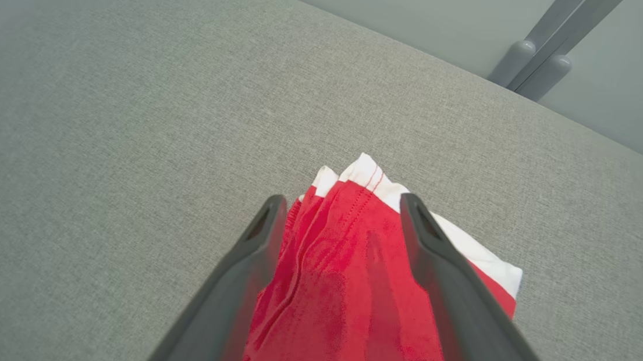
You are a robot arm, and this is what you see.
the spot at pixel column 242, row 188 z distance from camera (centimetres): 23
distance camera to the spot at pixel column 313, row 133 (centimetres): 25
shallower of the spot at pixel column 405, row 68 and the spot at pixel column 293, row 186: spot at pixel column 293, row 186
Euclidean distance the spot at pixel column 594, row 60 to the spot at pixel column 405, row 68 (centimetres): 40
